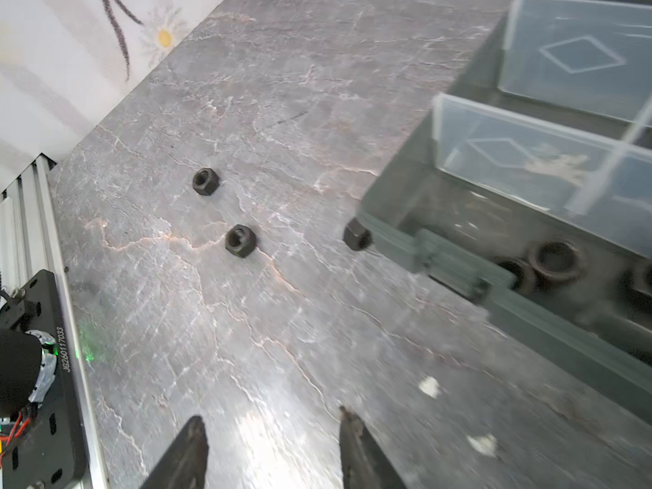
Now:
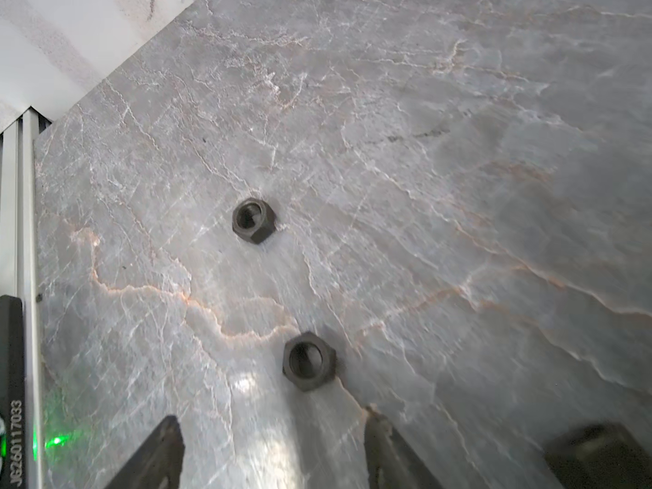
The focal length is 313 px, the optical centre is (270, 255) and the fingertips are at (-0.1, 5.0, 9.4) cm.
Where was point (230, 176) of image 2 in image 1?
[190, 163]
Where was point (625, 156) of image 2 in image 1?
[383, 107]
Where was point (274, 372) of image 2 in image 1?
[223, 256]
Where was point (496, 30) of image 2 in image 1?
[329, 56]
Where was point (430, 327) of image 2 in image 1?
[301, 208]
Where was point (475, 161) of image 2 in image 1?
[319, 124]
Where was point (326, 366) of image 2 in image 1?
[247, 239]
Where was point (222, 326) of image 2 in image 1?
[192, 244]
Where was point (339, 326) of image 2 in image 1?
[256, 222]
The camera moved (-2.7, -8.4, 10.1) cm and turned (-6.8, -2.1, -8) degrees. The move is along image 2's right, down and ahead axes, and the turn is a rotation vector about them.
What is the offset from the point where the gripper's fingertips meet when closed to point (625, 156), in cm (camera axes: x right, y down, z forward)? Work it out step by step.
Match in image 1: (383, 107)
Lens distortion: small
Corrected for the turn = (383, 107) rotated by (6.8, 2.1, 8) degrees = (428, 76)
Disparity in x = 428 - 625 = -197 px
Pixels from centre = 428 - 270 = 158 px
Depth = (focal length * move right - pixels from centre * move ahead) / disparity = (313 * (-2.7) - 158 * 10.1) / (-197) = (-845.1 - 1595.8) / (-197) = -2440.9 / (-197) = 12.4 cm
Right of the camera ~ 14.1 cm
Down from the camera ~ -3.7 cm
From the fingertips = (right, down, depth) - fingertips = (14.1, -3.7, 12.4) - (-0.1, 5.0, 9.4) = (14.2, -8.7, 3.0) cm
Would closing now pinch that exact spot? no
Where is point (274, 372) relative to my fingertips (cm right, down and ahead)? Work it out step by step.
Match in image 1: (223, 256)
Lens distortion: small
Corrected for the turn = (223, 256) rotated by (6.8, 2.1, 8) degrees = (237, 213)
Disparity in y = 213 - 372 = -159 px
Pixels from centre = 213 - 255 = -42 px
Depth = (focal length * move down - pixels from centre * move ahead) / disparity = (313 * (-8.4) - (-42) * 10.1) / (-159) = (-2629.2 - (-424.2)) / (-159) = -2205 / (-159) = 13.9 cm
Right of the camera ~ 0.1 cm
Down from the camera ~ 4.9 cm
From the fingertips = (right, down, depth) - fingertips = (0.1, 4.9, 13.9) - (-0.1, 5.0, 9.4) = (0.2, -0.1, 4.5) cm
Would closing now pinch that exact spot? no
